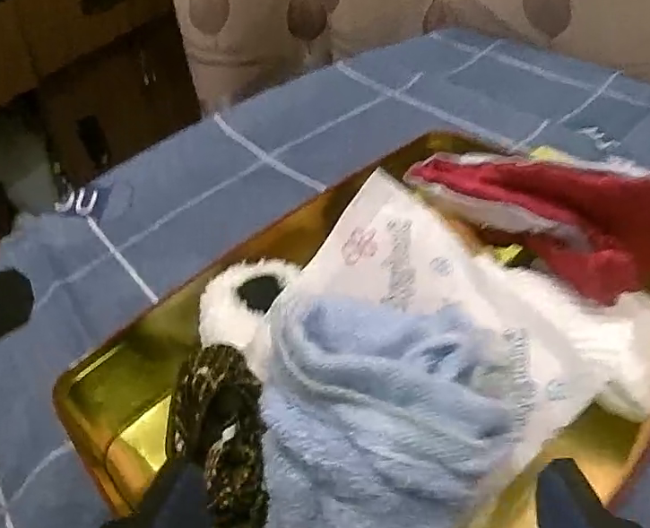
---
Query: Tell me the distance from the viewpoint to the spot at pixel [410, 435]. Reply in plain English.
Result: About 12.0 cm.
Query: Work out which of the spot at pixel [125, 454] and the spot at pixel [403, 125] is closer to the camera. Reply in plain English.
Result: It looks like the spot at pixel [125, 454] is nearer.
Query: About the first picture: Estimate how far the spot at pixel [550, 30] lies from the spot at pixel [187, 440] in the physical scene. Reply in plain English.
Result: Approximately 47.2 cm.
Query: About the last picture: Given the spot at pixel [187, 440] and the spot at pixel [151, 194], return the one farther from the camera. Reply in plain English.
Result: The spot at pixel [151, 194] sits farther back.
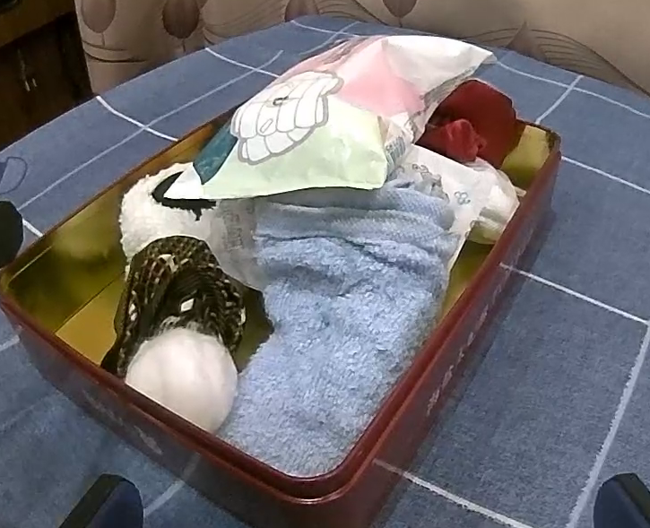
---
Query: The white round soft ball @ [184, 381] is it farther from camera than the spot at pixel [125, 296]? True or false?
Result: False.
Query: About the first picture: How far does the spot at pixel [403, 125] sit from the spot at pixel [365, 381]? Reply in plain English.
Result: approx 30.5 cm
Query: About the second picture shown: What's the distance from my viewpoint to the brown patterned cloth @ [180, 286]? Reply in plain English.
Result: 21.3 cm, roughly.
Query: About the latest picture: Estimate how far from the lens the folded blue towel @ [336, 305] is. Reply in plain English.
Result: About 18.2 cm from the camera.
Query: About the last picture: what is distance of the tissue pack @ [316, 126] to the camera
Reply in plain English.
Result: 18.8 cm from the camera.
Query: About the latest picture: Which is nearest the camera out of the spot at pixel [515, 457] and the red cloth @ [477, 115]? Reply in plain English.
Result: The spot at pixel [515, 457] is nearer the lens.
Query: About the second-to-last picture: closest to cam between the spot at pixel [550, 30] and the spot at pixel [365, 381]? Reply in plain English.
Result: That's the spot at pixel [365, 381].
